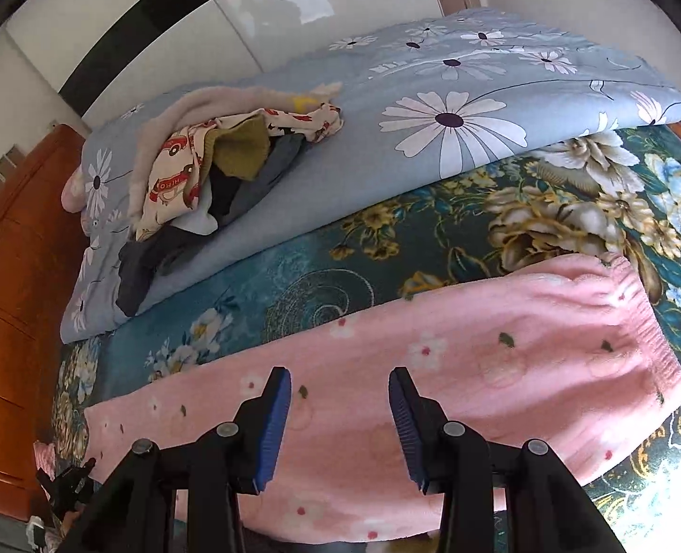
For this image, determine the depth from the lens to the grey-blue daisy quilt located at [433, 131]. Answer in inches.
Estimated at 14.0 in.
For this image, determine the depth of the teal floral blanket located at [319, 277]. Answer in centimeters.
36.9 cm.
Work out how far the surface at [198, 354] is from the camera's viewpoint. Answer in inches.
I'd say 15.5 in.
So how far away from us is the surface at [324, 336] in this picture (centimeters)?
I'd say 28.4 cm.
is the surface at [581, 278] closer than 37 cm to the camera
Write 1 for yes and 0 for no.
1
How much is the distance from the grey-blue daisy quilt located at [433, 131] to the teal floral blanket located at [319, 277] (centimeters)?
I get 25.8 cm.
